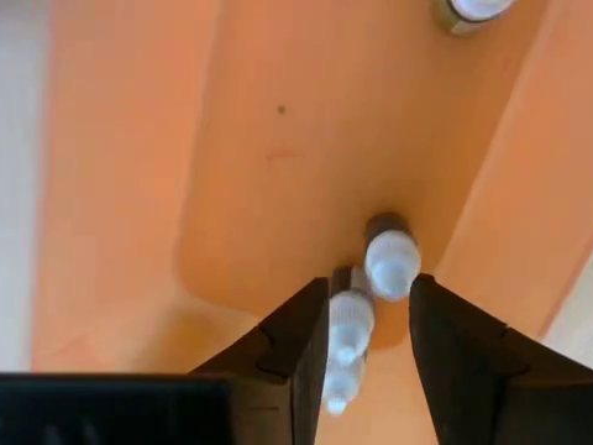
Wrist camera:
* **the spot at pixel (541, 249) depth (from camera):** 5.8 inches
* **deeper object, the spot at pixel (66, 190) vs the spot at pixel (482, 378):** the spot at pixel (66, 190)
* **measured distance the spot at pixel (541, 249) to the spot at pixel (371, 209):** 2.7 inches
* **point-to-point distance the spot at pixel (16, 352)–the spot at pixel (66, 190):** 3.6 inches
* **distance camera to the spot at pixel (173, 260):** 6.9 inches
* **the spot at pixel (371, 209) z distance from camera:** 6.1 inches
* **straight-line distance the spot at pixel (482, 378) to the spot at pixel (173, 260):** 5.5 inches
